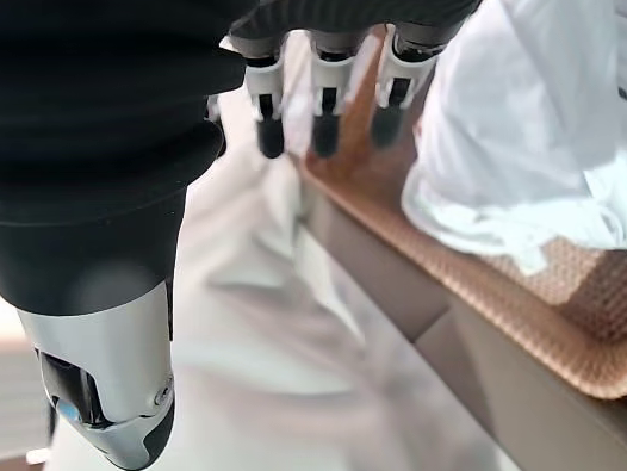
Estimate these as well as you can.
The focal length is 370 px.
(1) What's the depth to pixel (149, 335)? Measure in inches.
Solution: Approx. 2.9in
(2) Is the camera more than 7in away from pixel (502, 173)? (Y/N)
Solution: Y
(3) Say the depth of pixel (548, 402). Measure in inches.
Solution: Approx. 10.6in
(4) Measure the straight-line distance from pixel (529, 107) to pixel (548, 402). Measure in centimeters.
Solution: Approx. 20.0cm
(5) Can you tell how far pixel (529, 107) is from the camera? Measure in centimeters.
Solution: Approx. 28.2cm
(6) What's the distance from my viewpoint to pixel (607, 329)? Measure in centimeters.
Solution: Approx. 29.6cm
